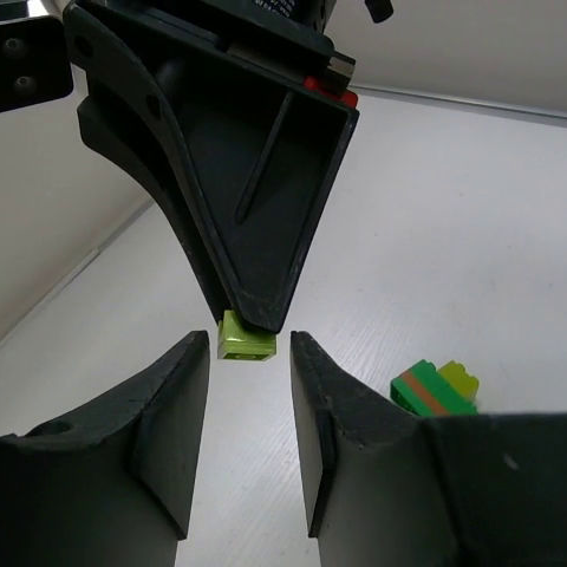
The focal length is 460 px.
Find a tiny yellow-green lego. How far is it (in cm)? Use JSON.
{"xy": [239, 343], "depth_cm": 13.7}
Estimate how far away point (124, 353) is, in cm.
52.5
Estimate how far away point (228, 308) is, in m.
0.153
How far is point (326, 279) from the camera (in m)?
0.535
